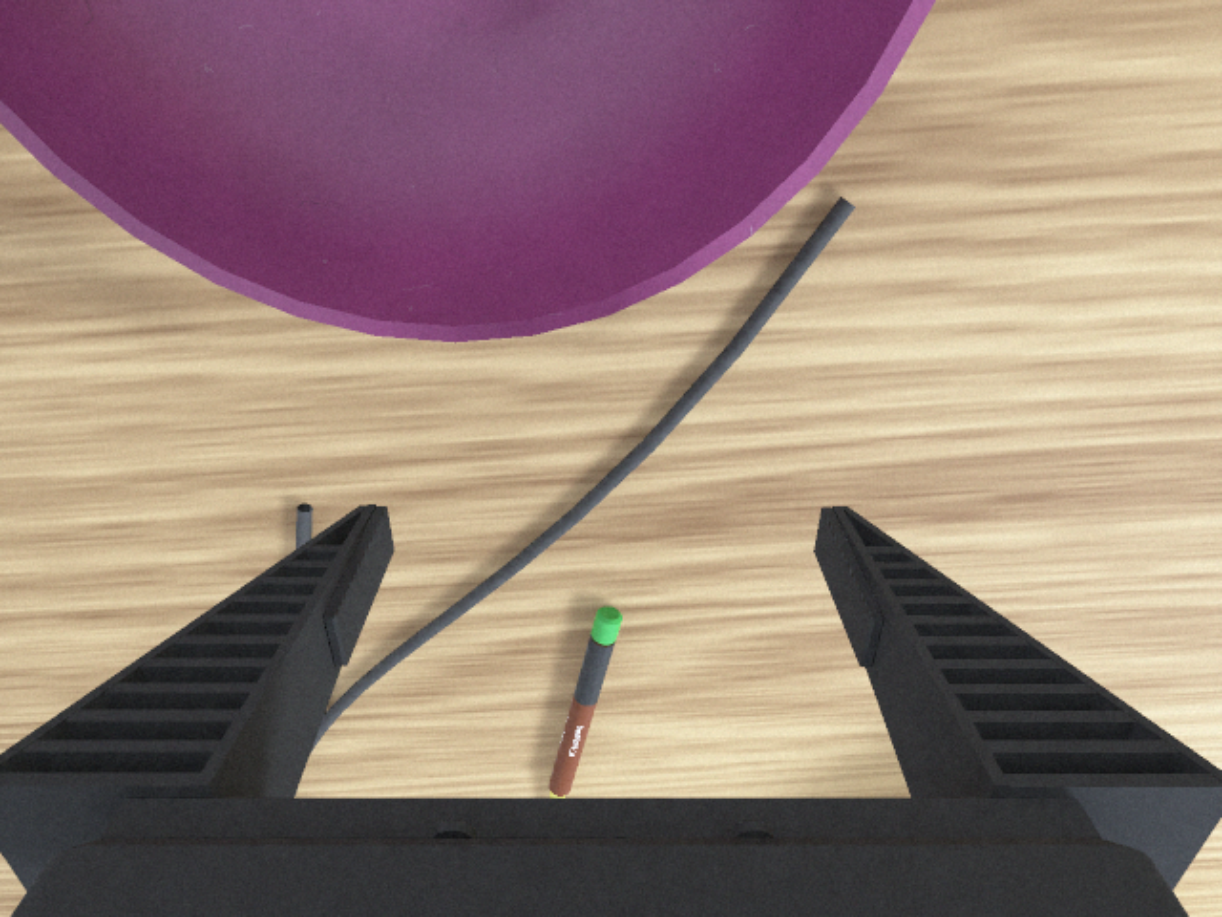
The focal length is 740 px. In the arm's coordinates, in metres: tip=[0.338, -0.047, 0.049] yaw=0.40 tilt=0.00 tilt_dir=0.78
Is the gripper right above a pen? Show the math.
Pen: pixel (585, 700)
Where the gripper would land: (604, 434)
Offset right in the picture ~ -0.006 m
Offset up in the picture ~ -0.089 m
Picture right, in the arm's axes = (cos(yaw), sin(yaw)) = (cos(0.40), sin(0.40)) = (0.921, 0.389)
Picture up, in the arm's axes = (-sin(yaw), cos(yaw)) = (-0.389, 0.921)
Move = offset right * picture right + offset up * picture up = -0.006 * (0.921, 0.389) + (-0.089) * (-0.389, 0.921) = (0.029, -0.084) m
New position = tip + move = (0.338, -0.047) + (0.029, -0.084) = (0.367, -0.131) m
Distance to move = sqrt(0.029**2 + (-0.084)**2) = 0.089 m
Lined up (within 0.02 m)? 0.089 >= 0.02, so no
